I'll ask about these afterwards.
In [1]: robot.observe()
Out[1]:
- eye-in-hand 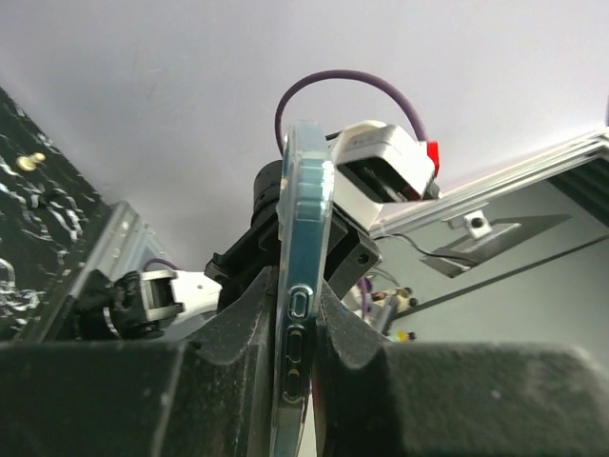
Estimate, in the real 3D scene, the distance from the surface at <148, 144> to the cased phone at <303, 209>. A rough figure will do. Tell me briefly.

Looks like 646 mm.

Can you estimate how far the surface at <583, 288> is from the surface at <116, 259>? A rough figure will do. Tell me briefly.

Looks like 2971 mm.

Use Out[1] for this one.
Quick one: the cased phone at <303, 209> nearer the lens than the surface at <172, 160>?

Yes.

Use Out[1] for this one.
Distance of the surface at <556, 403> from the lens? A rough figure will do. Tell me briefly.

Maybe 31 mm.

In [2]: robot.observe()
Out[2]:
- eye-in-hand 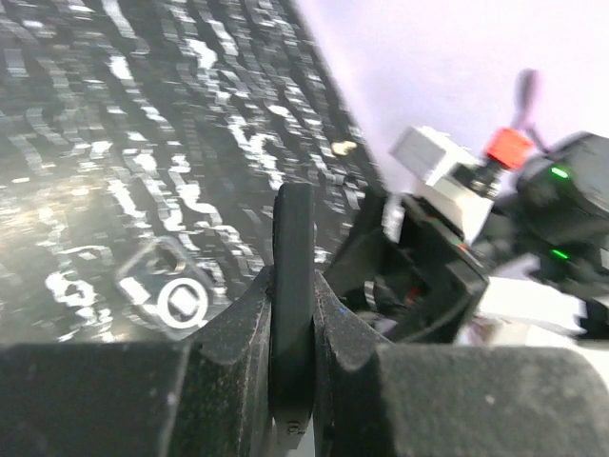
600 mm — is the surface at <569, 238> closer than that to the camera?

Yes.

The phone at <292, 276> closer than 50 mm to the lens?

No.

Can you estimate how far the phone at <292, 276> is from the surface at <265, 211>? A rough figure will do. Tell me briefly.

It's about 430 mm.

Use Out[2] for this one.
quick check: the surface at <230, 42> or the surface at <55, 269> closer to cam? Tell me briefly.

Pretty sure it's the surface at <55, 269>.

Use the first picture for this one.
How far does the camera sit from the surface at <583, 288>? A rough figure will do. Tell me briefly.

2523 mm, roughly.

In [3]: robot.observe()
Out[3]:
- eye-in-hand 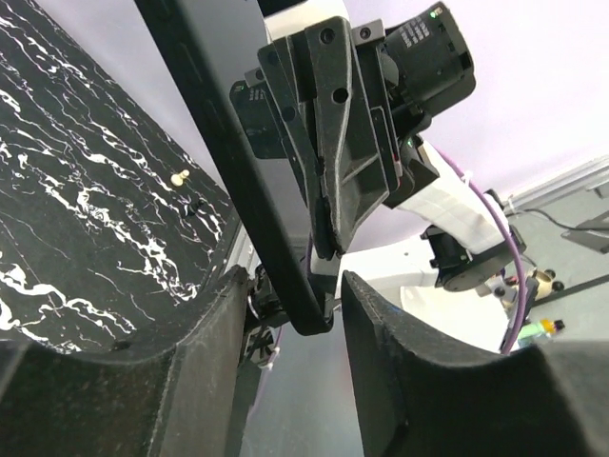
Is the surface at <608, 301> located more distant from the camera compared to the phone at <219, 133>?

Yes.

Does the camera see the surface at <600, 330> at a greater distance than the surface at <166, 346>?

Yes.

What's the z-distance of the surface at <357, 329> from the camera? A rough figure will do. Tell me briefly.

That's 112 mm.

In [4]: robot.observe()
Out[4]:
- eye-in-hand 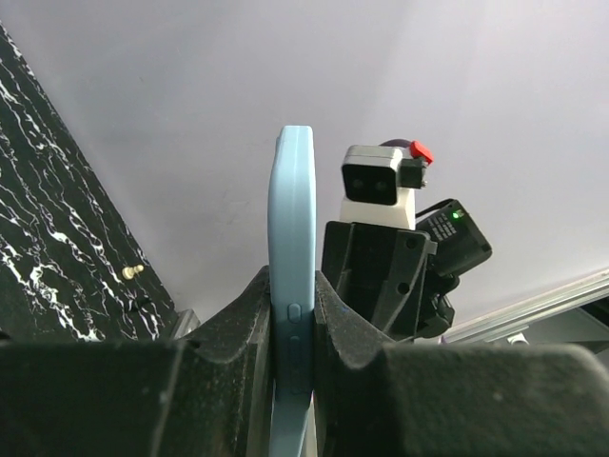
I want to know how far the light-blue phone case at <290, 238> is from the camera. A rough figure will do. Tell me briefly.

The depth is 96 mm.

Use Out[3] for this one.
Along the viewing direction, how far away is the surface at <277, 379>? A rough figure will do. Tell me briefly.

Around 632 mm.

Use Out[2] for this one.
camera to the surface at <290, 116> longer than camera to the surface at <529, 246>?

Yes.

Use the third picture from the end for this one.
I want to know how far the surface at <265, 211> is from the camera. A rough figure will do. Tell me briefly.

I'd say 531 mm.

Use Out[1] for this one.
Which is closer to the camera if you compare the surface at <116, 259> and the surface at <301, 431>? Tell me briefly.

The surface at <301, 431>, by the look of it.

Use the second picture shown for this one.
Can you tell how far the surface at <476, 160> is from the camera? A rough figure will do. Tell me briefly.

209 mm or so.

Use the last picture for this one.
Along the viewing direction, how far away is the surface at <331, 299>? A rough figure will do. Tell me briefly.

Close to 107 mm.

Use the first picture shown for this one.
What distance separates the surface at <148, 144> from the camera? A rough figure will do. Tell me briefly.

Close to 657 mm.

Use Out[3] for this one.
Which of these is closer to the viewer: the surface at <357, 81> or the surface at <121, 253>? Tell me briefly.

It looks like the surface at <357, 81> is nearer.

